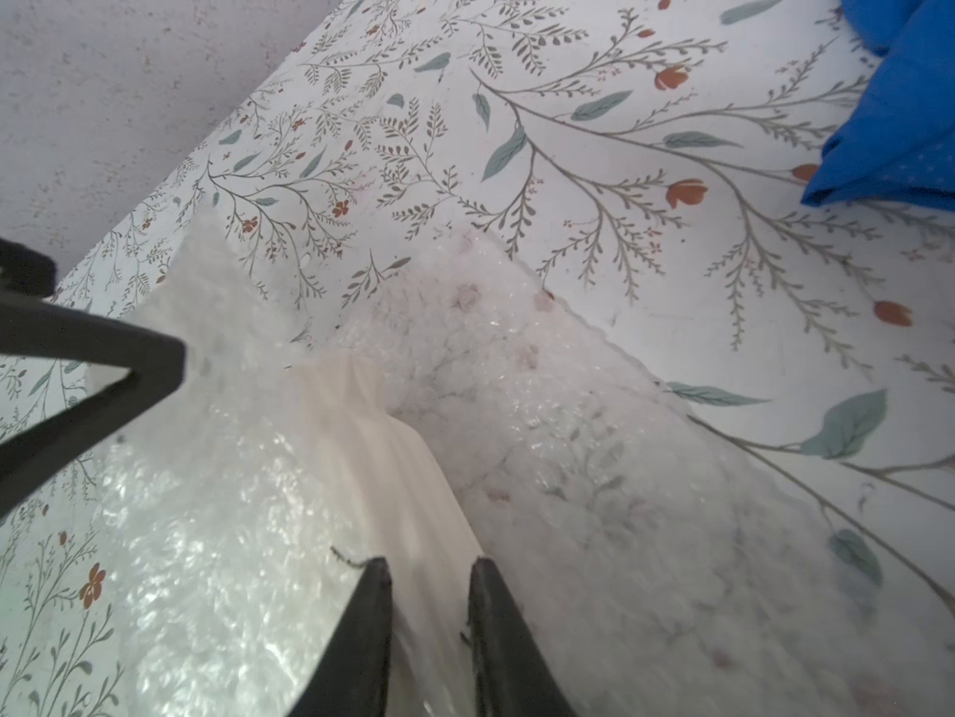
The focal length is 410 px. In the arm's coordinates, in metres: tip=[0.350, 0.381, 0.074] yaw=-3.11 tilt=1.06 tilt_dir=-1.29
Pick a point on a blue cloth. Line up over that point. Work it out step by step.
Blue cloth: at (908, 137)
Where the gripper would land: (500, 597)
Offset right in the image ≈ 0.150 m
Offset up in the image ≈ 0.116 m
Image right, in the arm's axes = (cos(yaw), sin(yaw)) = (cos(-3.11), sin(-3.11)) = (-1.000, -0.032)
Image up, in the arm's axes = (-sin(yaw), cos(yaw)) = (0.032, -1.000)
Move = offset right × image right + offset up × image up = 0.150 × (-1.000, -0.032) + 0.116 × (0.032, -1.000) = (-0.146, -0.121) m
Goal = tip + move = (0.350, 0.381) + (-0.146, -0.121) = (0.204, 0.260) m
Length of the move = √((-0.146)² + (-0.121)²) = 0.190 m
Lined up before the move (within 0.02 m)? 0.190 ≥ 0.02, so no
